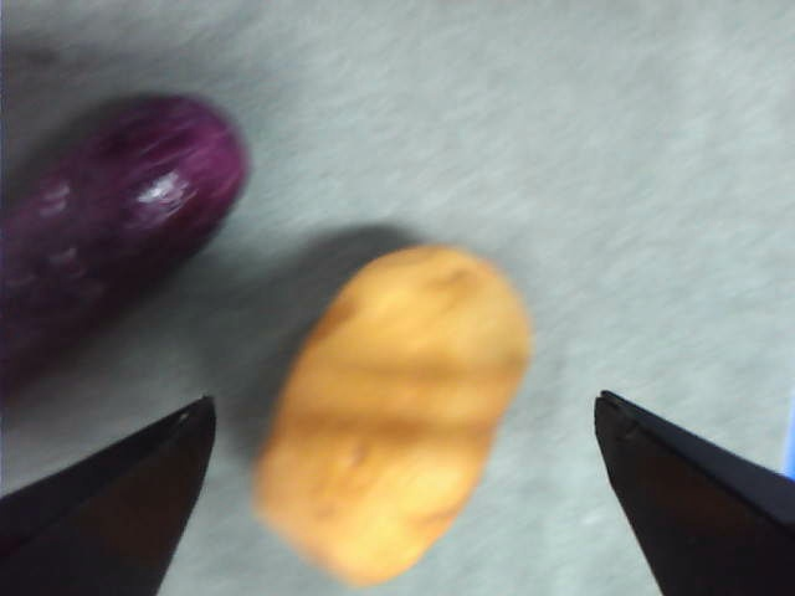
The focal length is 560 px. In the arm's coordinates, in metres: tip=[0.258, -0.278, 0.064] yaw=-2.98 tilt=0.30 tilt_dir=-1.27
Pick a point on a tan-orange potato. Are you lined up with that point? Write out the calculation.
Tan-orange potato: pixel (395, 405)
Where the gripper would land: (406, 412)
Offset right in the picture ≈ -0.003 m
Offset up in the picture ≈ 0.001 m
Picture right, in the arm's axes = (cos(yaw), sin(yaw)) = (cos(-2.98), sin(-2.98)) = (-0.987, -0.161)
Picture up, in the arm's axes = (-sin(yaw), cos(yaw)) = (0.161, -0.987)
Move = offset right × picture right + offset up × picture up = -0.003 × (-0.987, -0.161) + 0.001 × (0.161, -0.987) = (0.003, -0.001) m
Goal = tip + move = (0.258, -0.278) + (0.003, -0.001) = (0.261, -0.279) m
Length of the move = √(0.003² + (-0.001)²) = 0.003 m
Lined up (within 0.02 m)? 0.003 < 0.02, so yes
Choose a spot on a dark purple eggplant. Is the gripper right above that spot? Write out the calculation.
Dark purple eggplant: pixel (106, 224)
Where the gripper would land: (406, 412)
Offset right in the picture ≈ -0.078 m
Offset up in the picture ≈ 0.046 m
Picture right, in the arm's axes = (cos(yaw), sin(yaw)) = (cos(-2.98), sin(-2.98)) = (-0.987, -0.161)
Picture up, in the arm's axes = (-sin(yaw), cos(yaw)) = (0.161, -0.987)
Move = offset right × picture right + offset up × picture up = -0.078 × (-0.987, -0.161) + 0.046 × (0.161, -0.987) = (0.084, -0.033) m
Goal = tip + move = (0.258, -0.278) + (0.084, -0.033) = (0.342, -0.311) m
Length of the move = √(0.084² + (-0.033)²) = 0.090 m
Lined up (within 0.02 m)? 0.090 ≥ 0.02, so no
